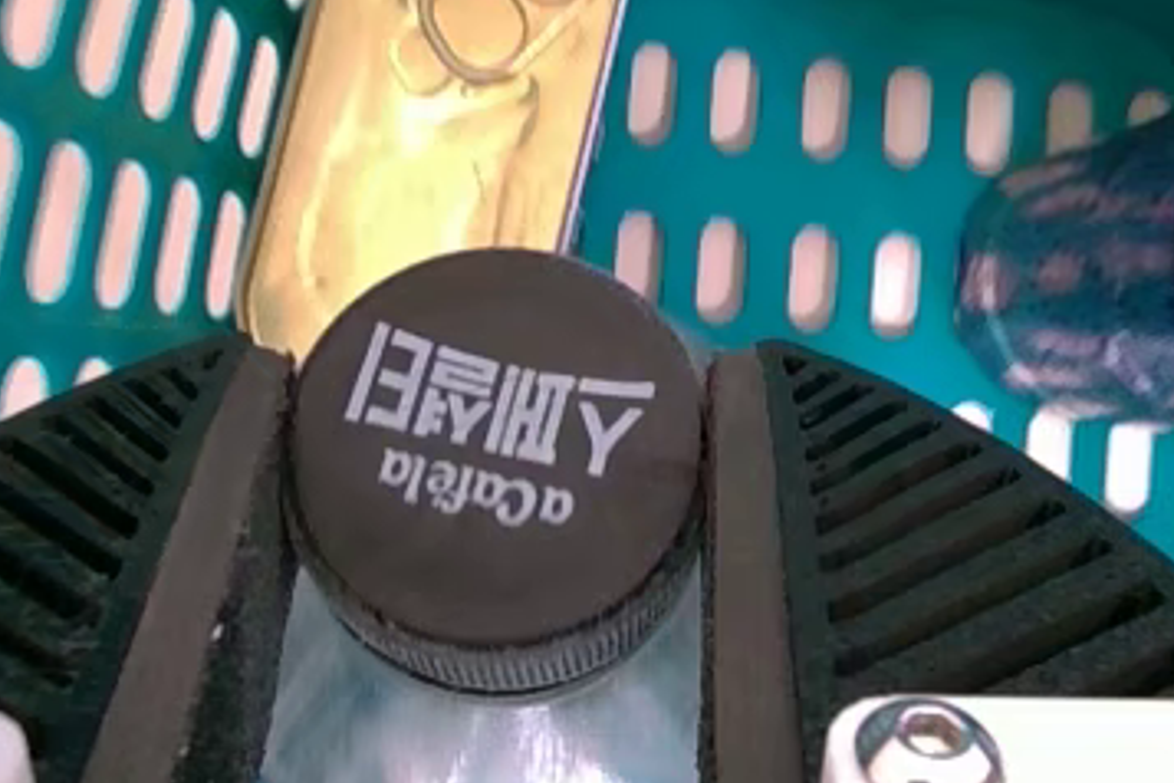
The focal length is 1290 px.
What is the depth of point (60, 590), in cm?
8.8
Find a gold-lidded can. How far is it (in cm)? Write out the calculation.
Location: (465, 21)
Edges: (291, 89), (585, 160)
Span in the image = sqrt((585 - 291)**2 + (160 - 89)**2) = 302 px
True span ~ 5.3 cm
Depth = focal length * true span / span in the image = 1290 * 5.3 / 302 = 22.6 cm
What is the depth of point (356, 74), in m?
0.227
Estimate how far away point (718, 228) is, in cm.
27.6
